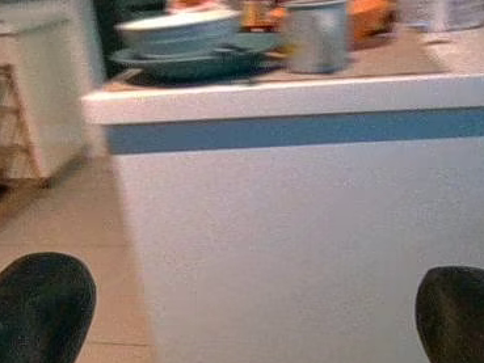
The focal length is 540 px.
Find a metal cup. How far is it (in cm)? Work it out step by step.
Position in the image: (315, 34)
Edge pixels: (284, 38), (348, 34)
Size in the image = √((348 − 284)² + (38 − 34)²) = 64 px
Real size ≈ 7.4 cm
Depth = focal length × real size / size in the image = 540 × 7.4 / 64 = 62.4 cm
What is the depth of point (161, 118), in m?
0.65
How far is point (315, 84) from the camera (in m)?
0.59
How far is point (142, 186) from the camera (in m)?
0.71
